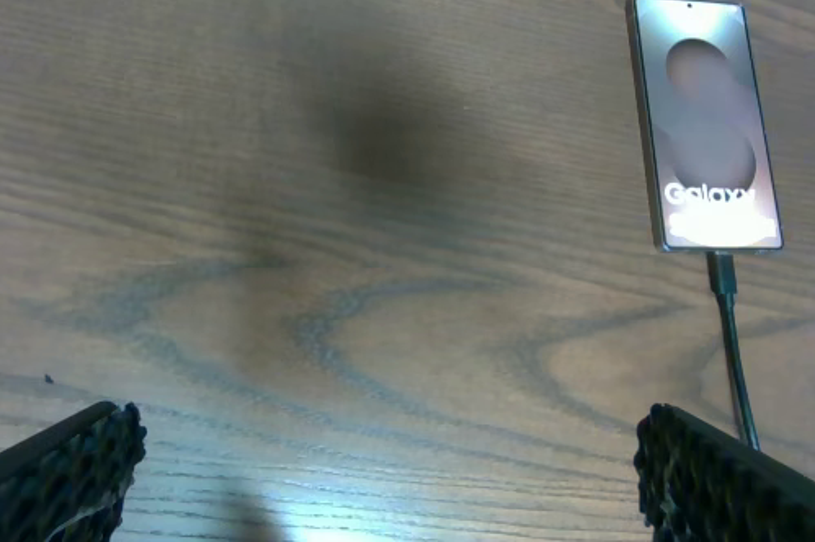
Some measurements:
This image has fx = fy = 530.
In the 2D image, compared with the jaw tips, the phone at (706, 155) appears higher.
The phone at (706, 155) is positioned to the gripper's right.
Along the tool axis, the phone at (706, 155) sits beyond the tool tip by 9.1 in.
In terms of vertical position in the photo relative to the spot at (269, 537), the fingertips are further up.
